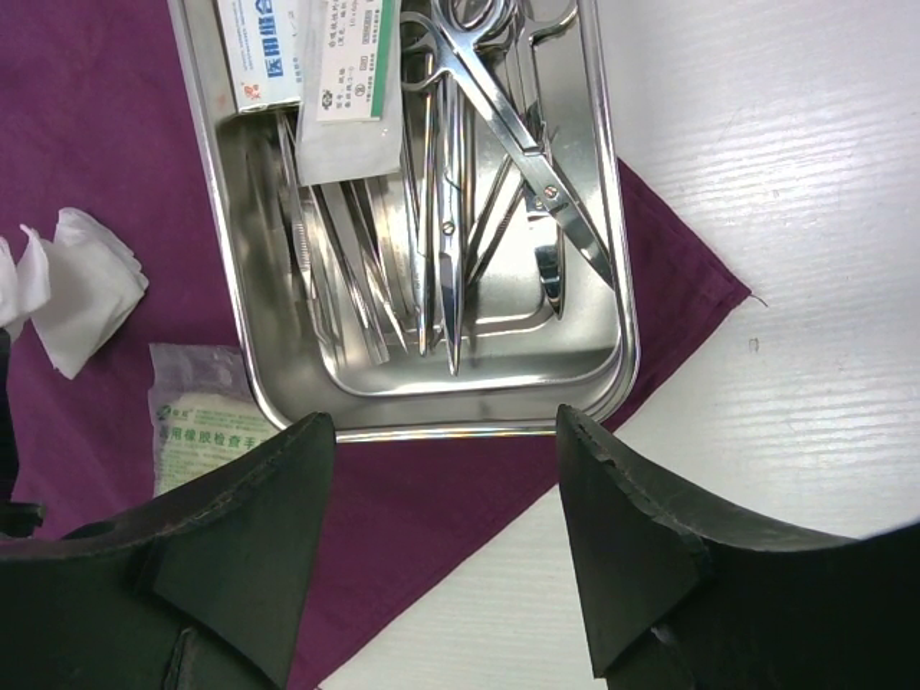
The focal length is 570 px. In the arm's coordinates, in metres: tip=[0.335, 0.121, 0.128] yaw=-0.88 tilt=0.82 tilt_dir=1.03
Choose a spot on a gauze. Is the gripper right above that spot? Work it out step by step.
Gauze: at (79, 288)
Where the gripper would land: (530, 368)
Error right in the picture ≈ -0.243 m
Error up in the picture ≈ 0.039 m
Picture right, in the arm's axes = (cos(yaw), sin(yaw)) = (cos(-0.88), sin(-0.88)) = (0.637, -0.771)
Picture up, in the arm's axes = (-sin(yaw), cos(yaw)) = (0.771, 0.637)
Move = error right × picture right + error up × picture up = -0.243 × (0.637, -0.771) + 0.039 × (0.771, 0.637) = (-0.125, 0.212) m
New position = tip + move = (0.335, 0.121) + (-0.125, 0.212) = (0.210, 0.333) m
Distance to move = √((-0.125)² + 0.212²) = 0.246 m
Lined up (within 0.02 m)? 0.246 ≥ 0.02, so no
